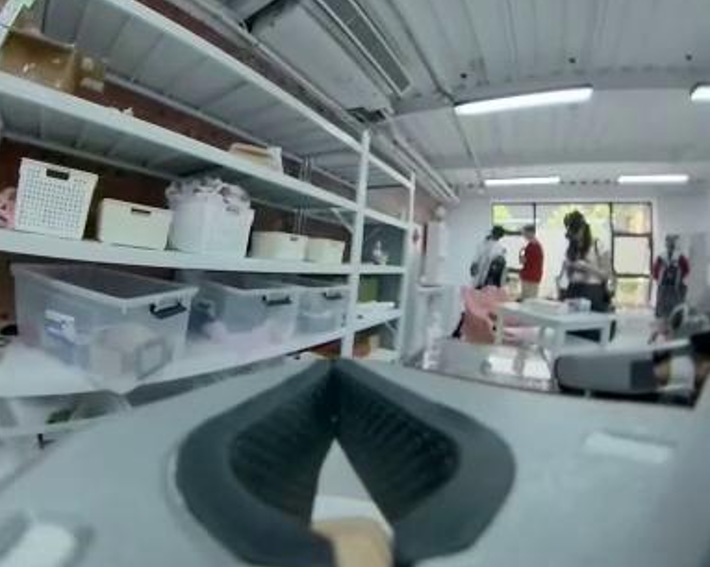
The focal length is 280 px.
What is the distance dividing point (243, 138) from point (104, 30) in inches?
42.46

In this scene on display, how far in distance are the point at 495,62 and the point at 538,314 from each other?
81.10 inches

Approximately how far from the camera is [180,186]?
0.986m

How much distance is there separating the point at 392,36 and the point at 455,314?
14.323ft

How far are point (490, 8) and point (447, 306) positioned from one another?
403.2cm

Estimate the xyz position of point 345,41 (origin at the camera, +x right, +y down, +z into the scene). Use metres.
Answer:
(-0.024, -1.690, 1.514)

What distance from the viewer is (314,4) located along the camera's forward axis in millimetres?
1159

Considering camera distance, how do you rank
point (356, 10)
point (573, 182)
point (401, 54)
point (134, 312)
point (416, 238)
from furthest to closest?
point (573, 182) > point (416, 238) > point (401, 54) > point (356, 10) > point (134, 312)

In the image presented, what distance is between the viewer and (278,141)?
5.667 ft

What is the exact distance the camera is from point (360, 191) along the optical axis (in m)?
1.799

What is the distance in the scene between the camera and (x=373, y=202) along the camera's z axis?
3.154 metres

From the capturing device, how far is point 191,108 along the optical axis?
1.207 metres

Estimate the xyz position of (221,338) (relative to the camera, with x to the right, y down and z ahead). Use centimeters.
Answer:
(-59.3, 26.6, 119.7)

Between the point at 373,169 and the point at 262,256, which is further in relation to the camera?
the point at 373,169

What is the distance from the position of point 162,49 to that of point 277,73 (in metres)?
1.246

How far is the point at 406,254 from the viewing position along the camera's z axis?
266.0 centimetres

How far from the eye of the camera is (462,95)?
2.230m

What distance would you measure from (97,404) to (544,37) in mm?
3359

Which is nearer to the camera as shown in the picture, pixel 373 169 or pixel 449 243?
pixel 373 169

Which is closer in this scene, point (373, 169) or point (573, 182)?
point (373, 169)

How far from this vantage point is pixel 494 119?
2785 millimetres

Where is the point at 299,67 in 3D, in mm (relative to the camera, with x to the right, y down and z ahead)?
(-399, -1636, 1698)

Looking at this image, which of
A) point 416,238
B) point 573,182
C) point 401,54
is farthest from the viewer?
point 573,182
